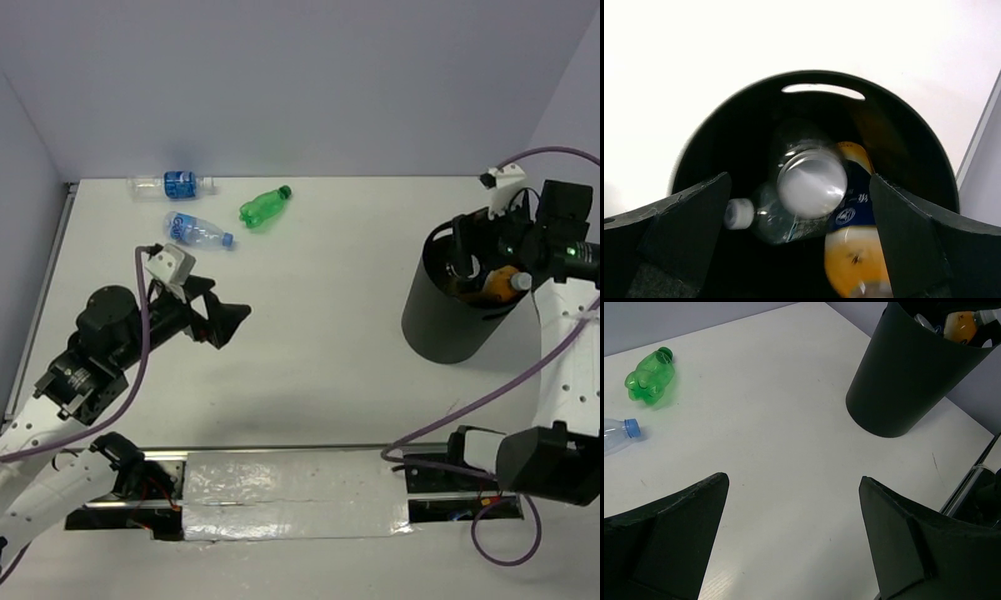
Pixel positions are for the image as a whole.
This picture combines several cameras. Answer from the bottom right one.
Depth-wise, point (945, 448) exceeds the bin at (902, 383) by 15 cm.
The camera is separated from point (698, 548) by 11 cm.
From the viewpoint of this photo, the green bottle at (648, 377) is 43 cm away.
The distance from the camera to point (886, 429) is 53 cm.
